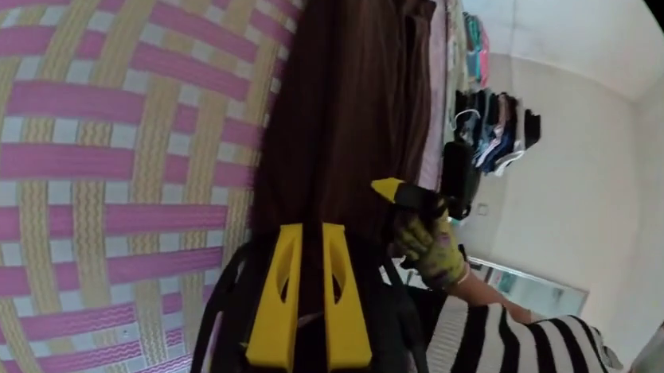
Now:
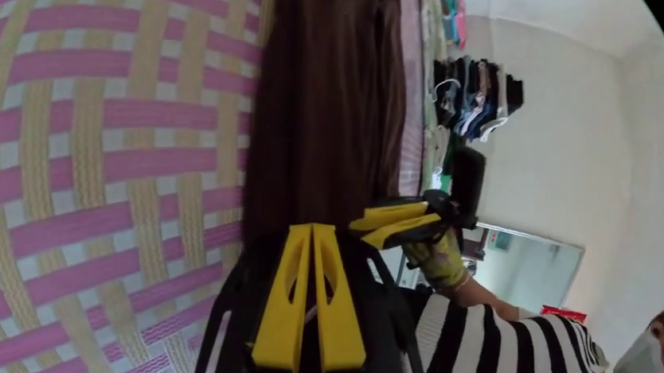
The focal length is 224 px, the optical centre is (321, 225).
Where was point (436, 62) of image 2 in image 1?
[458, 92]
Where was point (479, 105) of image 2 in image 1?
[497, 137]
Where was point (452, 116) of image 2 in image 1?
[470, 146]
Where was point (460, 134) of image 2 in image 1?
[476, 165]
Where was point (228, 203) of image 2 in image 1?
[249, 142]
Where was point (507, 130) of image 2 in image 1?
[522, 165]
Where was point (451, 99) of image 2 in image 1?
[470, 130]
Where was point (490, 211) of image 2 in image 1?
[498, 250]
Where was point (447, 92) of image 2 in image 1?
[466, 122]
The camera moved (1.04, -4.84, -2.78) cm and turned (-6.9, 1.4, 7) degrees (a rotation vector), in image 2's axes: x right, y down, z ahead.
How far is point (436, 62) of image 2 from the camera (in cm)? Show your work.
In image 1: (458, 92)
Lens distortion: too large to triangulate
Depth: about 81.2 cm
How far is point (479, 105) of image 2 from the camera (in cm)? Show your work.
In image 1: (497, 137)
Lens distortion: too large to triangulate
Depth: about 77.9 cm
